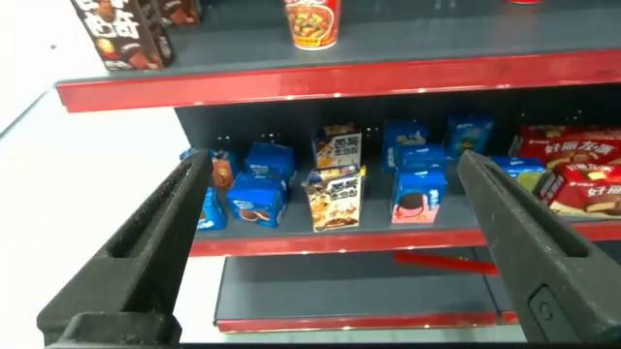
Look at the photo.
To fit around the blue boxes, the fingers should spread 5 inches.
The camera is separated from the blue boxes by 28 inches.
